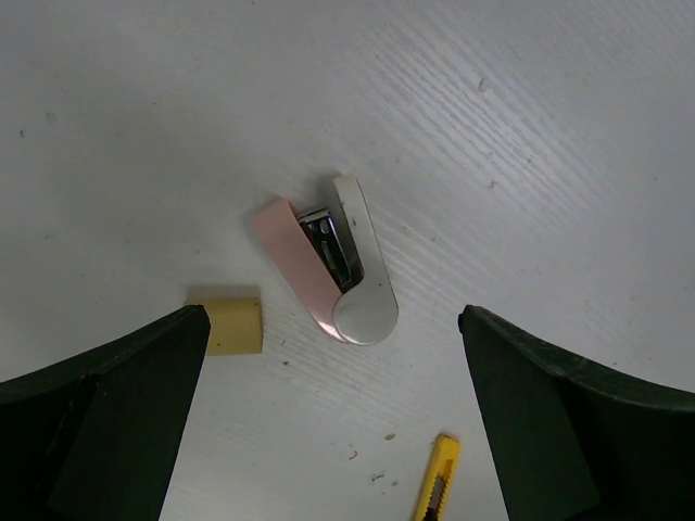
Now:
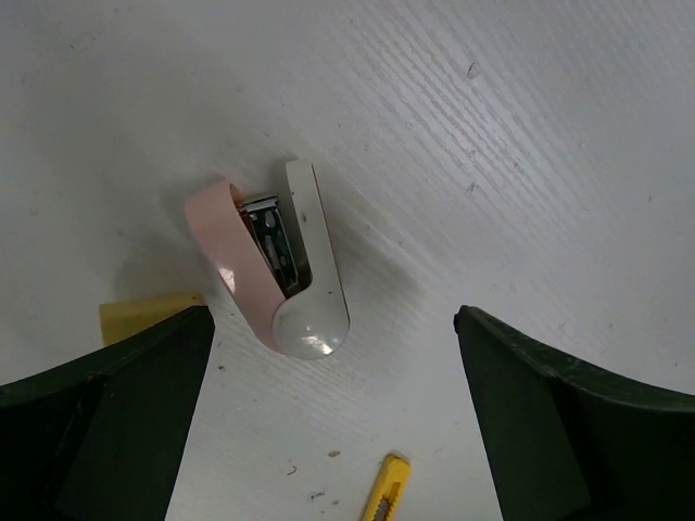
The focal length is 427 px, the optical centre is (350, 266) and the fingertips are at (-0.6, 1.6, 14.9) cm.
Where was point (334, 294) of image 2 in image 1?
[383, 285]
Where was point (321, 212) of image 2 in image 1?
[368, 216]
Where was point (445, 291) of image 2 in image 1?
[478, 279]
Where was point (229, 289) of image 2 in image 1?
[292, 290]
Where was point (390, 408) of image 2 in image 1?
[437, 390]
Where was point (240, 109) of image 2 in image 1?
[291, 138]
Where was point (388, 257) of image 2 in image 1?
[424, 253]
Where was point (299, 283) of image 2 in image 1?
[352, 280]
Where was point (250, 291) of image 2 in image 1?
[310, 290]
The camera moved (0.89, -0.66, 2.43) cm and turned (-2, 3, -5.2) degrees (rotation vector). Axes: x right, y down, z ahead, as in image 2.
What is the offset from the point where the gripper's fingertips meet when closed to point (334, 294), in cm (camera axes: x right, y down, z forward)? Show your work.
In image 1: (383, 285)
Lens distortion: small
With the camera's turn undone = (383, 285) rotated by (2, -3, 5.2) degrees = (359, 272)
Disparity in x = 359 - 334 = 25 px
Pixels from centre = 359 - 350 = 9 px
Depth = (focal length * move right - pixels from centre * move ahead) / disparity = (427 * 0.89 - 9 * 2.43) / 25 = (380.03 - 21.87) / 25 = 358.16 / 25 = 14.3 cm
Right of the camera = (x - centre x) * depth / focal length = (334 - 350) * 14.3 / 427 = -0.5 cm
Down from the camera = (y - centre y) * depth / focal length = (294 - 266) * 14.3 / 427 = 0.9 cm
From the fingertips = (right, down, depth) - fingertips = (-0.5, 0.9, 14.3) - (-0.6, 1.6, 14.9) = (0.1, -0.7, -0.6) cm
Between the fingers? yes
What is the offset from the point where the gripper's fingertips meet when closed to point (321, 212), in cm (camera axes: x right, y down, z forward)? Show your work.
In image 1: (368, 216)
Lens distortion: small
With the camera's turn undone = (368, 216) rotated by (2, -3, 5.2) degrees = (351, 202)
Disparity in x = 351 - 321 = 30 px
Pixels from centre = 351 - 350 = 1 px
Depth = (focal length * move right - pixels from centre * move ahead) / disparity = (427 * 0.89 - 1 * 2.43) / 30 = (380.03 - 2.43) / 30 = 377.6 / 30 = 12.6 cm
Right of the camera = (x - centre x) * depth / focal length = (321 - 350) * 12.6 / 427 = -0.9 cm
Down from the camera = (y - centre y) * depth / focal length = (212 - 266) * 12.6 / 427 = -1.6 cm
From the fingertips = (right, down, depth) - fingertips = (-0.9, -1.6, 12.6) - (-0.6, 1.6, 14.9) = (-0.3, -3.2, -2.3) cm
Between the fingers? no
